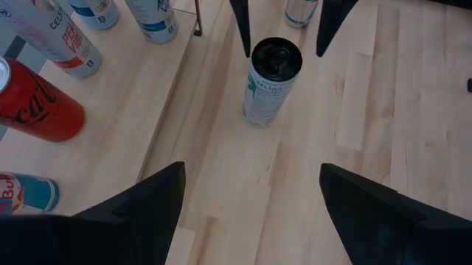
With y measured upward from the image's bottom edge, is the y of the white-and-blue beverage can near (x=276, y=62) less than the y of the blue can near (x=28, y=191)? no
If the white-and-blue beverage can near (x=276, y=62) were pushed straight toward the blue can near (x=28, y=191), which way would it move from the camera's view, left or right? left
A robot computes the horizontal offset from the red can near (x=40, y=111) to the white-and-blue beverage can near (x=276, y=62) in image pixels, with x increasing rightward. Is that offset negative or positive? positive
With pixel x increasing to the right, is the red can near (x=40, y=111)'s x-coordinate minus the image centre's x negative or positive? negative
